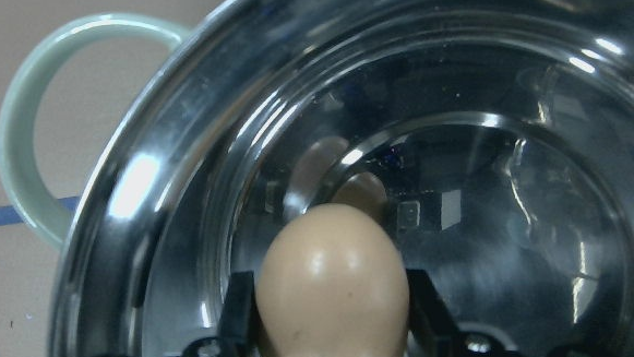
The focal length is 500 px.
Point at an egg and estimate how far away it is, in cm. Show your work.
Position in the image: (332, 286)
Endpoints: (255, 293), (408, 293)
Size in the image = 408 - 255 = 153 px
Real size: about 4.2 cm
Depth = focal length * real size / size in the image = 500 * 4.2 / 153 = 13.7 cm
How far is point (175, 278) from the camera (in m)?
0.156
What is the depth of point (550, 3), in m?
0.141
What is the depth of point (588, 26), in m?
0.154
